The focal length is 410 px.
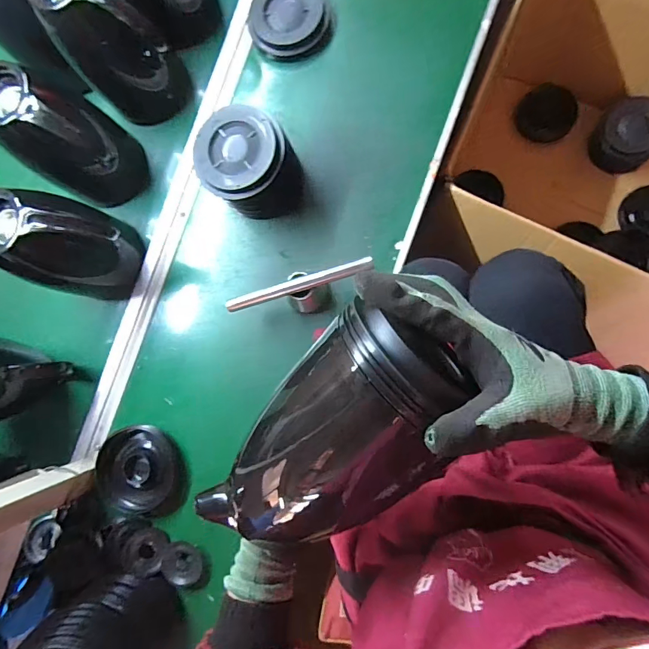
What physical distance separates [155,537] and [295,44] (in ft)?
2.470

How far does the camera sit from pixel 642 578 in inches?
11.40

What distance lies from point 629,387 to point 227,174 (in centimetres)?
47.0

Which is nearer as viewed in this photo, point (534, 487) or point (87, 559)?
point (534, 487)

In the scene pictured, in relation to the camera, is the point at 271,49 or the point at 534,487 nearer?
the point at 534,487

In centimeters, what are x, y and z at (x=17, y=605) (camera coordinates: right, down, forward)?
(-44.3, 40.5, 58.9)

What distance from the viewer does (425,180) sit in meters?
0.583

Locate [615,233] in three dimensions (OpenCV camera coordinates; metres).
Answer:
(0.614, -0.192, 0.862)

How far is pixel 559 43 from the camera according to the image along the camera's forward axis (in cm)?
80.6

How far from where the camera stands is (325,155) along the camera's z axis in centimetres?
61.4

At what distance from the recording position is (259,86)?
0.623m

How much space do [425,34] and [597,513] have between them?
680 millimetres

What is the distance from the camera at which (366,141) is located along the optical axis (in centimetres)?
61.4

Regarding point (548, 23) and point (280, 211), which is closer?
point (280, 211)

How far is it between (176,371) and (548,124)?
938 millimetres

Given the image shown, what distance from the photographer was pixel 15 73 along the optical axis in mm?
464

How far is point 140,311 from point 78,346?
0.382 feet

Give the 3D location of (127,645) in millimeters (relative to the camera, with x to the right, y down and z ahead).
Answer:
(-231, 376, 479)

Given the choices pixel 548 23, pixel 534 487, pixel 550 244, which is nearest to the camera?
pixel 534 487

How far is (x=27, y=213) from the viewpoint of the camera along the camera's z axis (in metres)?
0.450

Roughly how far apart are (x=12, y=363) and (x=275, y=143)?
47.3cm

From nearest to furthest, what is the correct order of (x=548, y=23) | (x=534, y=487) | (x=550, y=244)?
(x=534, y=487) → (x=550, y=244) → (x=548, y=23)

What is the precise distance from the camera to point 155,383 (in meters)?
0.618
